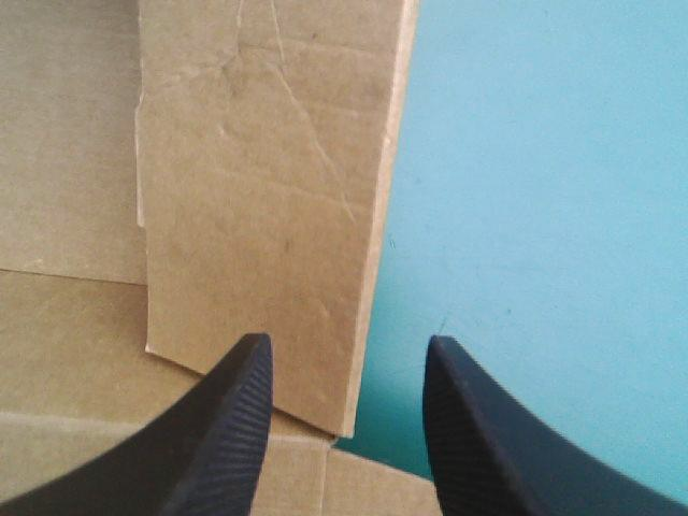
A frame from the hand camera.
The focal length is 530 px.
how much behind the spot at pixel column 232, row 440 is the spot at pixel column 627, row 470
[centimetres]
20.3 cm.
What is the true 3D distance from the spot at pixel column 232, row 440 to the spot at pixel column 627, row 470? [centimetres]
28.2 cm.
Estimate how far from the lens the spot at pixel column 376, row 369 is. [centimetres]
29.3 cm.
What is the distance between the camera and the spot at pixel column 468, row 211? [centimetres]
29.5 cm.
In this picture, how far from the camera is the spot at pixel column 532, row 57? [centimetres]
29.5 cm.
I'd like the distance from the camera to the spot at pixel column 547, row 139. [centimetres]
29.5 cm.
